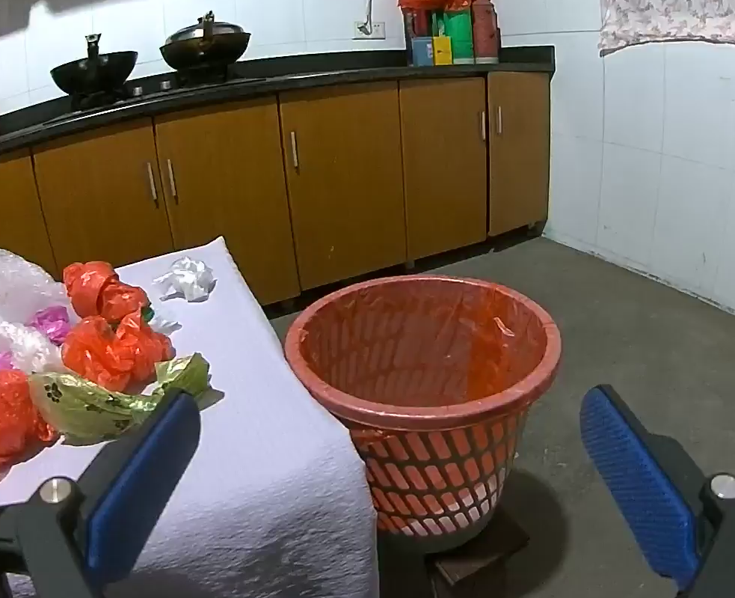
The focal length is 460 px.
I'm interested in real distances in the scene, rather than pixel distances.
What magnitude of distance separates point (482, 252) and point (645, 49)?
1.063m

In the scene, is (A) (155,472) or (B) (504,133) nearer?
(A) (155,472)

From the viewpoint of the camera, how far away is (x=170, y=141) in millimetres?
1162

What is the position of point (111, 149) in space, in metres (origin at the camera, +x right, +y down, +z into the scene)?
(-0.724, -0.401, 1.092)

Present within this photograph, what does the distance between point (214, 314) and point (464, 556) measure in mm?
425

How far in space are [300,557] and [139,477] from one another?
11.18 inches

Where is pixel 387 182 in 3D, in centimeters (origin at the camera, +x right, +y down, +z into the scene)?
(6.7, -39.3, 152.6)

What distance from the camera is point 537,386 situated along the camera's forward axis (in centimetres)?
37.0

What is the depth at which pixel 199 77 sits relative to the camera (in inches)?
53.72

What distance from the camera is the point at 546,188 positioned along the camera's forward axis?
187.2 centimetres

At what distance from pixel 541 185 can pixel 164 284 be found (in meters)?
1.707

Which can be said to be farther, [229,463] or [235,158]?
[235,158]

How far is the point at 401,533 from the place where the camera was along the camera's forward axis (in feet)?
1.584

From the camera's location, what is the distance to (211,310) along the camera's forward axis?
53.2 centimetres

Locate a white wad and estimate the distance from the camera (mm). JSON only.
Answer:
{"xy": [183, 280], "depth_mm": 560}

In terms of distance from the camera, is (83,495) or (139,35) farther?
(139,35)

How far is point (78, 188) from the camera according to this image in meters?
1.085

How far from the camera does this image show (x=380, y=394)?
0.616 meters

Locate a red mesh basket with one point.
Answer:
(426, 368)
